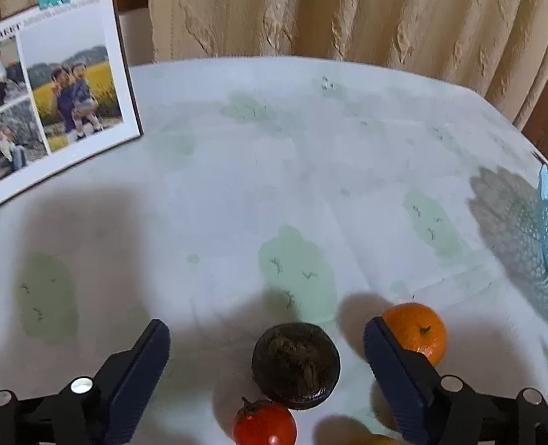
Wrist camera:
Query: Of the two, the spot at 200,101 and the spot at 229,237, which one is farther back?
Result: the spot at 200,101
Query: Estimate the camera's range to the spot at 464,256. A rough figure will do.
Result: ~201mm
Query: Need the closer of the spot at 268,118 and the spot at 517,147 to the camera.
Result: the spot at 268,118
